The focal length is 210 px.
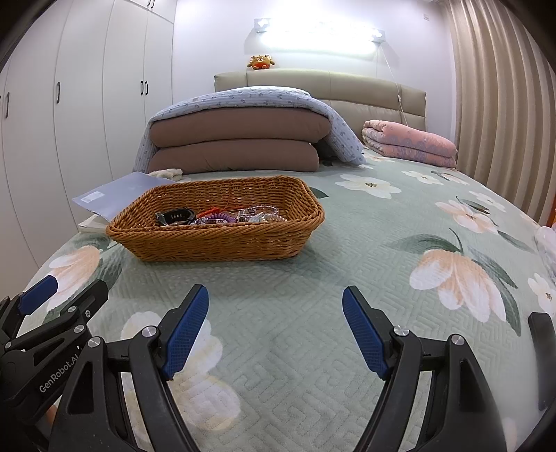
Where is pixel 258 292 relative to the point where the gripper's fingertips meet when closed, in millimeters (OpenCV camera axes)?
(-21, 28, 93)

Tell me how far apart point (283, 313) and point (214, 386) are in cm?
9.7

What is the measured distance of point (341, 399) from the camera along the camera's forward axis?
0.118 meters

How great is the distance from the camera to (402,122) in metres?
1.438

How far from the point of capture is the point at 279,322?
18.8cm

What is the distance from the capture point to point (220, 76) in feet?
4.557

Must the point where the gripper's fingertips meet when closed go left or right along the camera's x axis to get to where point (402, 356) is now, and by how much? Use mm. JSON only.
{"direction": "right", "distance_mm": 43}

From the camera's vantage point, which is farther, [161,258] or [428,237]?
[428,237]

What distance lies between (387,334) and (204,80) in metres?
2.194

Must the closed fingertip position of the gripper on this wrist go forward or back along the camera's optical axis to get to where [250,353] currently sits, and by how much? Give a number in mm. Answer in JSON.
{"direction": "forward", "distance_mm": 30}

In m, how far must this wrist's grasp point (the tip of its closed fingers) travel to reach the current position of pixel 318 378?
0.085

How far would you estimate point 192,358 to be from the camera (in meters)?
0.150

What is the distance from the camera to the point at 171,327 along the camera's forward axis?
7.4 cm

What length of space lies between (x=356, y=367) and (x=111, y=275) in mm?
316

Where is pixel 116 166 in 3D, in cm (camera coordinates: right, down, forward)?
(-108.6, -44.5, 109.2)

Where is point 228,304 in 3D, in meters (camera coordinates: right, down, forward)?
(-0.050, 0.074, 0.207)

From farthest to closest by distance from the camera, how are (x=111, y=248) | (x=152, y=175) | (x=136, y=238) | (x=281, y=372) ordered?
(x=152, y=175) > (x=111, y=248) > (x=136, y=238) > (x=281, y=372)

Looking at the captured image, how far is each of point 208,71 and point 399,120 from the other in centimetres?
178.1

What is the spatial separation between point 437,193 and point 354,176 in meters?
0.295

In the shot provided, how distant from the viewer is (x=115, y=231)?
0.212 meters

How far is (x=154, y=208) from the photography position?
34.4 centimetres

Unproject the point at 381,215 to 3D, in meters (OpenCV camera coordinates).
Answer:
(0.205, -0.032, 0.383)

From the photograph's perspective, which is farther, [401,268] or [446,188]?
[446,188]

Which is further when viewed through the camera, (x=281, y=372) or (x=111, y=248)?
(x=111, y=248)

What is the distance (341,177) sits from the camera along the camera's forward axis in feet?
2.029

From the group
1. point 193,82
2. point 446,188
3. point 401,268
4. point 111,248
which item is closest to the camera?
point 401,268

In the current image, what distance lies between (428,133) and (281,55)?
1370mm
